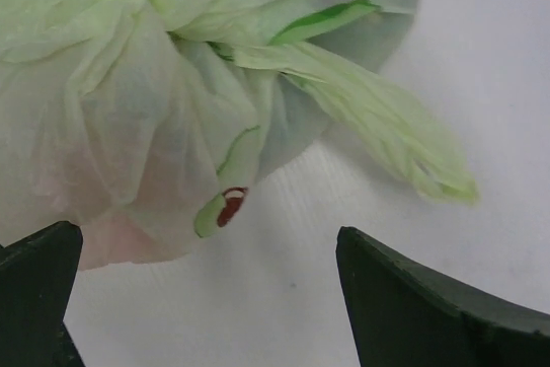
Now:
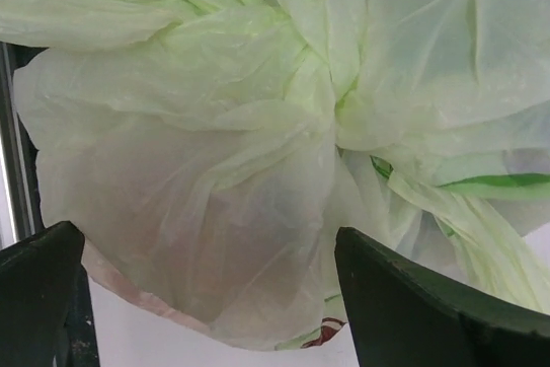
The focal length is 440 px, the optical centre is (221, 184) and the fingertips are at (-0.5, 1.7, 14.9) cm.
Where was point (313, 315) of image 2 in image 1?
[210, 179]
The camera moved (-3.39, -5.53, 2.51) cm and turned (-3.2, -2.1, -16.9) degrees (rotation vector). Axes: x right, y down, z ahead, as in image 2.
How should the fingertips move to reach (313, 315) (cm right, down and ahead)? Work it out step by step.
In image 1: (210, 179)
Lens distortion: small
Corrected for the turn = (210, 179) rotated by (3.2, 2.1, 16.9) degrees = (231, 154)
Parallax in y = 154 − 315 = -161 px
Pixels from centre = 154 − 184 = -30 px
Depth = (focal length × move down − pixels from centre × move ahead) / parallax = (440 × (-5.53) − (-30) × 2.51) / (-161) = (-2433.2 − (-75.3)) / (-161) = -2357.9 / (-161) = 14.6 cm
Right of the camera = (x − centre x) × depth / focal length = (313 − 221) × 14.6 / 440 = 3.1 cm
Down from the camera = (y − centre y) × depth / focal length = (315 − 184) × 14.6 / 440 = 4.3 cm
Offset = (right, down, depth) − fingertips = (3.1, 4.3, 14.6) − (-0.5, 1.7, 14.9) = (3.6, 2.6, -0.3) cm
Would the fingertips close on that exact spot? maybe
